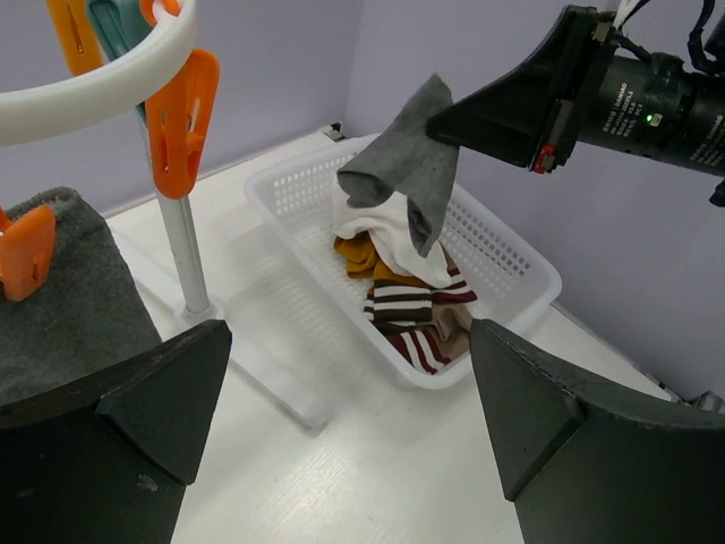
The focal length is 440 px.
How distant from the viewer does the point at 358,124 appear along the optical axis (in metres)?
0.84

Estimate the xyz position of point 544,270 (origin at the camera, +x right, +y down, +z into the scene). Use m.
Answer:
(0.224, -0.010, 0.554)

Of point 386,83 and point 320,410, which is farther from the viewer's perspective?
point 386,83

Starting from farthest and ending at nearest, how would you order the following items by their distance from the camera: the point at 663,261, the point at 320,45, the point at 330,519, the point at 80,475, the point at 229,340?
the point at 320,45
the point at 663,261
the point at 330,519
the point at 229,340
the point at 80,475

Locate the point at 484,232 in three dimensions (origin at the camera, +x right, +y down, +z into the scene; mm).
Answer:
(160, -62, 600)

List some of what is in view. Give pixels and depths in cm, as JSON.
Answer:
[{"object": "white sock", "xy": [397, 232], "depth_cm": 57.7}, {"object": "orange clip", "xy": [181, 108], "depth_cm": 15.8}, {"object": "mustard-orange sock", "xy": [357, 258], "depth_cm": 60.2}, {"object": "grey cloth", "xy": [69, 300], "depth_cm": 15.3}, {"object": "brown striped sock", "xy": [402, 309], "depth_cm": 56.3}]

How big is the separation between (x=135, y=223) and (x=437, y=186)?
0.44 metres

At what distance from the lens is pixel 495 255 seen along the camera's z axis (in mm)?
597

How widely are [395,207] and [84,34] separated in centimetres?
42.7

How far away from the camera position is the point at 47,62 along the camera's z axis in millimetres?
449

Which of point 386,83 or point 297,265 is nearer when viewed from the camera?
point 297,265

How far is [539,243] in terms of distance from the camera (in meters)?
0.69

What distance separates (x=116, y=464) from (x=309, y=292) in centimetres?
50.2

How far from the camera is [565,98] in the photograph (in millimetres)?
284

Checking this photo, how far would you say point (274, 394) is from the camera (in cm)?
47.7

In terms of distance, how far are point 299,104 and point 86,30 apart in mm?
588

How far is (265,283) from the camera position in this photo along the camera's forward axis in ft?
1.90

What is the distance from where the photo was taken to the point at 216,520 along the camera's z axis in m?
0.40
